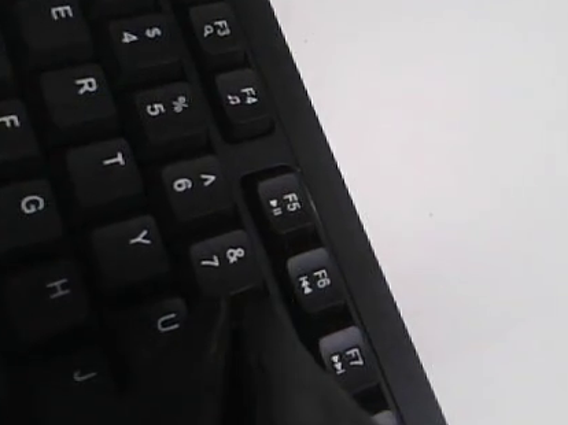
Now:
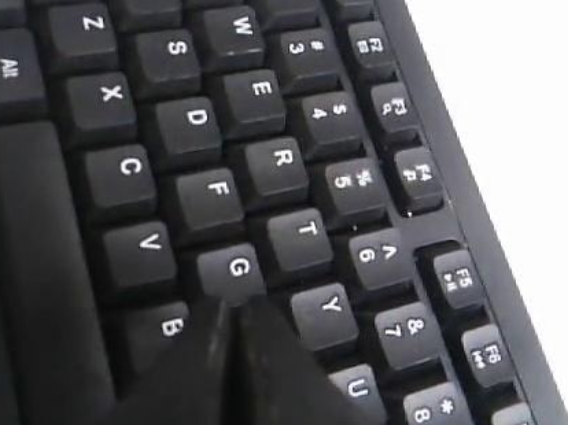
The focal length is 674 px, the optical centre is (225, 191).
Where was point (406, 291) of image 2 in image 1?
[226, 218]
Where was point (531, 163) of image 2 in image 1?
[390, 87]
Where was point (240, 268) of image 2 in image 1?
[33, 205]
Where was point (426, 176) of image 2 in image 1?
[251, 99]
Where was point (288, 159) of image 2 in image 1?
[92, 87]
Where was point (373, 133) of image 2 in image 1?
[194, 57]
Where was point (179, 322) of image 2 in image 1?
out of view
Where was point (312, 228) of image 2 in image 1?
[118, 159]
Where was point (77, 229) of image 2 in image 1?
out of view
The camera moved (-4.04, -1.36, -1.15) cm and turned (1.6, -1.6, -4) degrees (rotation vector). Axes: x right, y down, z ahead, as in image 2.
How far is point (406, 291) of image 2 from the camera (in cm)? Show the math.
In image 1: (226, 218)
Lens distortion: small
Corrected for the turn = (226, 218) rotated by (-1.6, 1.6, 4) degrees = (242, 238)
Shift in x = 242 - 406 = -164 px
Pixels from centre = 242 - 225 = 17 px
Depth = (focal length * move right - pixels from centre * move ahead) / shift = (674 * (-4.04) - 17 * (-1.15)) / (-164) = (-2722.96 - (-19.55)) / (-164) = -2703.41 / (-164) = 16.5 cm
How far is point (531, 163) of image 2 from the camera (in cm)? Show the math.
In image 1: (390, 87)
Lens distortion: small
Corrected for the turn = (390, 87) rotated by (-1.6, 1.6, 4) degrees = (416, 118)
Shift in x = 416 - 531 = -115 px
Pixels from centre = 416 - 225 = 191 px
Depth = (focal length * move right - pixels from centre * move ahead) / shift = (674 * (-4.04) - 191 * (-1.15)) / (-115) = (-2722.96 - (-219.65)) / (-115) = -2503.31 / (-115) = 21.8 cm
